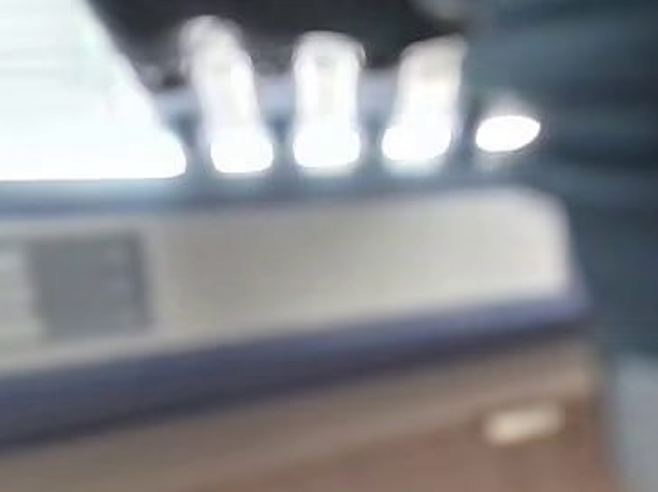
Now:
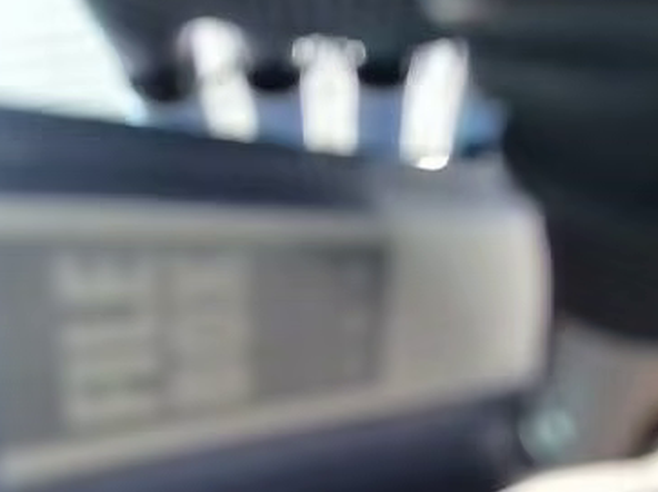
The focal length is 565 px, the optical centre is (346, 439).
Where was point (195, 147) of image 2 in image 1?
moved
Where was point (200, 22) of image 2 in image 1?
on the gripper
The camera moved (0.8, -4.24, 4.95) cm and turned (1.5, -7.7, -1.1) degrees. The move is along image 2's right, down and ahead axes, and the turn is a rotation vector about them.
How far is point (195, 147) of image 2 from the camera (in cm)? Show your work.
In image 1: it moved, so can't triangulate
Estimated depth ≈ 6.5 cm
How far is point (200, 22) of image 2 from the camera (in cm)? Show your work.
In image 1: it moves with the camera, so can't triangulate
Estimated depth ≈ 7.4 cm
